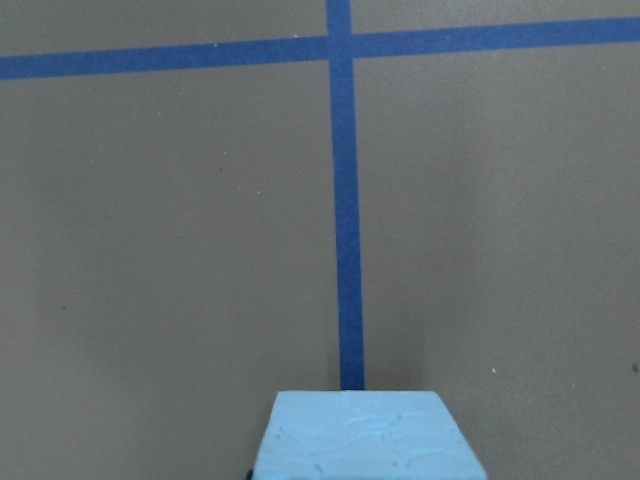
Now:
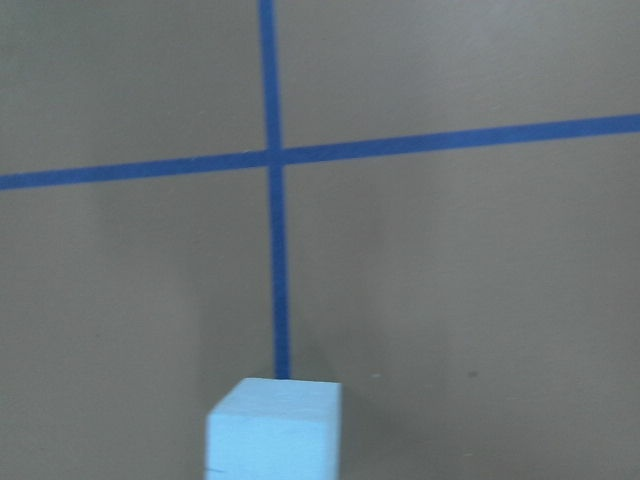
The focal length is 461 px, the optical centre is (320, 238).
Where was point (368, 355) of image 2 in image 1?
[482, 339]
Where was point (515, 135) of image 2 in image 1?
out of view
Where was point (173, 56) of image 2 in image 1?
out of view
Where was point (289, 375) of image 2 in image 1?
[364, 371]
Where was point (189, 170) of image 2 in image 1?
[209, 63]
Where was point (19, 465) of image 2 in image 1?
out of view
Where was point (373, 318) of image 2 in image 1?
[489, 284]
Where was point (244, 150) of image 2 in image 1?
[295, 34]
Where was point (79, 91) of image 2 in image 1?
out of view
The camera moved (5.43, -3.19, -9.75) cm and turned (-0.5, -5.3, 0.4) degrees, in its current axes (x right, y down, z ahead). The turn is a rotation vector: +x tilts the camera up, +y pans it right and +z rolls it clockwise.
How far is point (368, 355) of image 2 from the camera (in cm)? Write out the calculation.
Match in image 1: (482, 339)
Lens distortion: small
Corrected for the turn = (482, 339) rotated by (0.5, 5.3, -0.4) degrees = (532, 337)
Disparity in x = 532 - 368 = 164 px
Pixels from centre = 532 - 320 = 212 px
Depth = (focal length · move right - pixels from centre · move ahead) / disparity = (461 · 5.43 - 212 · (-9.75)) / 164 = (2503.23 - (-2067)) / 164 = 4570.23 / 164 = 27.9 cm
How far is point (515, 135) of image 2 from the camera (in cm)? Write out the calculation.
Match in image 1: out of view, so can't triangulate
Depth ≈ 27.0 cm
